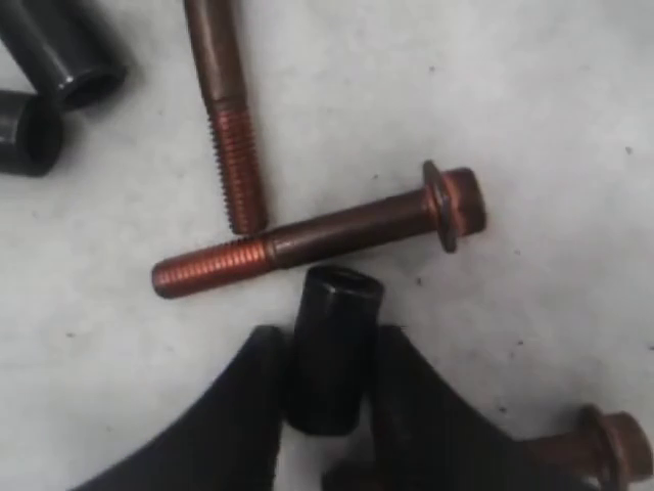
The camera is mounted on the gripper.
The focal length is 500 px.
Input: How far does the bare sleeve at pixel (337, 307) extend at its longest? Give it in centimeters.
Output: About 3.6 centimetres.
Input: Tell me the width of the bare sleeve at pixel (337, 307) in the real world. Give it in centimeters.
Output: About 1.8 centimetres.
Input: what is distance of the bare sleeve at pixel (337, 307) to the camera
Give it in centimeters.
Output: About 10.2 centimetres.
